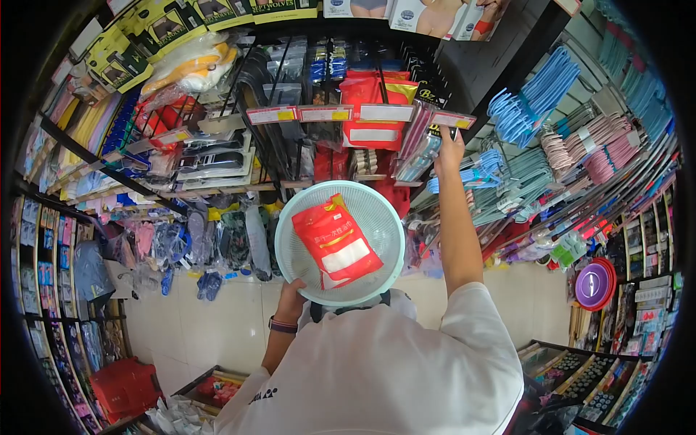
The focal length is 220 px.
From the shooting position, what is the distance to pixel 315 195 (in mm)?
601

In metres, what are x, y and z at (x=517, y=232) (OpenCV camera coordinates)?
(1.045, 0.074, 1.089)

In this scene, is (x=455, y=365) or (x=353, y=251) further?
(x=353, y=251)

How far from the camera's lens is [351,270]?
1.894 feet

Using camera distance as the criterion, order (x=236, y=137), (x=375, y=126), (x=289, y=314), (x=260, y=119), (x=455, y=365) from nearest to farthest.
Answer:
(x=455, y=365) → (x=260, y=119) → (x=289, y=314) → (x=375, y=126) → (x=236, y=137)

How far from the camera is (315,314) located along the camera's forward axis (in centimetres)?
49.1

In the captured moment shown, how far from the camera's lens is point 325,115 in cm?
37.7

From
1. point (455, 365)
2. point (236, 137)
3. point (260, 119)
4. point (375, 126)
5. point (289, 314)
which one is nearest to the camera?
point (455, 365)

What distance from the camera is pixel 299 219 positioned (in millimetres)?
623

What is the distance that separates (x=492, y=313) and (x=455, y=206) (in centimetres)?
23.1

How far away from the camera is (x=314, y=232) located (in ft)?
1.98

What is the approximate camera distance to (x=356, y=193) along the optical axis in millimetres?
613

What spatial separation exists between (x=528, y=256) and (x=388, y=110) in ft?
4.39

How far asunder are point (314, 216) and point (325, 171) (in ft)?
0.70

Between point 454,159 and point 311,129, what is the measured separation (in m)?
0.40

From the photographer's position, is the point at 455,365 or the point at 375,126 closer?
the point at 455,365

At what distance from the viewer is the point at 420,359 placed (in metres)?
0.22

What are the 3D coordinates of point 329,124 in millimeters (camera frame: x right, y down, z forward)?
(-52, -262, 568)

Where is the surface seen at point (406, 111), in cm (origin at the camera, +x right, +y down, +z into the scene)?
(10.6, -19.9, 36.4)

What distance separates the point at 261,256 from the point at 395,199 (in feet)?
2.42

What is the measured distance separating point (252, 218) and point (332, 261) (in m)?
0.69

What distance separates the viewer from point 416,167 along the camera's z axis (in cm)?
55.4

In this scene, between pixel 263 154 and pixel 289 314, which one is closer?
pixel 289 314
